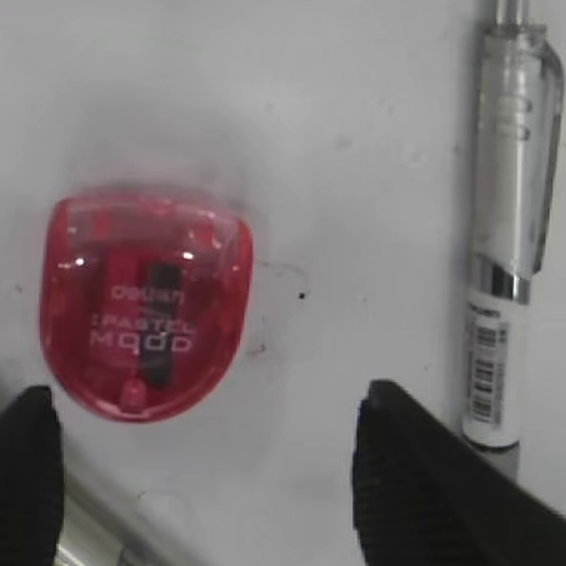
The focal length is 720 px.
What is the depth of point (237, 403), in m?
0.15
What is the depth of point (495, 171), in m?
0.13
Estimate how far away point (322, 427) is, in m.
0.16
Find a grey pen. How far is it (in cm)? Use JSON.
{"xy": [520, 68], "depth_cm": 12.6}
